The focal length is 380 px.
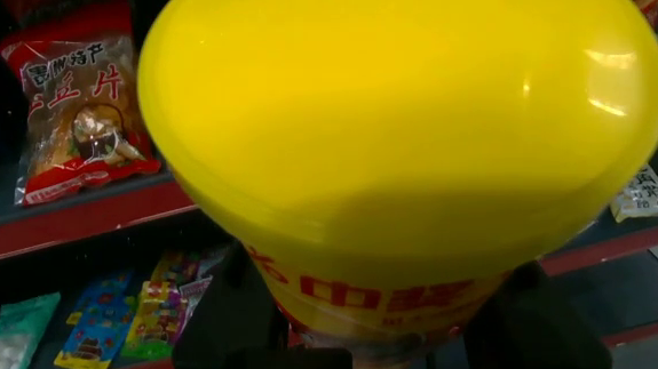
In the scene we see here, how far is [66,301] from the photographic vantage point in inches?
34.24

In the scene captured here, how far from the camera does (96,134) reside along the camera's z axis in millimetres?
463

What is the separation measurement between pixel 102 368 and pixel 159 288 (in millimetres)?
176

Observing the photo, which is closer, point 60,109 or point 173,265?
point 60,109

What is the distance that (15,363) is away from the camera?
0.752 m

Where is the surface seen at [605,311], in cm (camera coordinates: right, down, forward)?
(79.4, 36.4, 101.8)

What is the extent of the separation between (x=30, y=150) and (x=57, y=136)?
0.048 meters

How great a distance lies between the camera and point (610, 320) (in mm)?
1000

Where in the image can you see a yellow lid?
[403, 126]

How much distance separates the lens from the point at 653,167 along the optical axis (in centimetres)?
80.8

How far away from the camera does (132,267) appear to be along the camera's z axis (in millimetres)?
892

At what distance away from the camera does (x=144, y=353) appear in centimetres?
72.5

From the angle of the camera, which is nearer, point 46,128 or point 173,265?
point 46,128

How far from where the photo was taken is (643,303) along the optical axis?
1019 mm

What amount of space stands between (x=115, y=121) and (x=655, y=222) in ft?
3.232

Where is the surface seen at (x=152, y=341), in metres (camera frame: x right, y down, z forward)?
(-0.347, 0.312, 0.737)

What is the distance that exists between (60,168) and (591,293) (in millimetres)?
1304
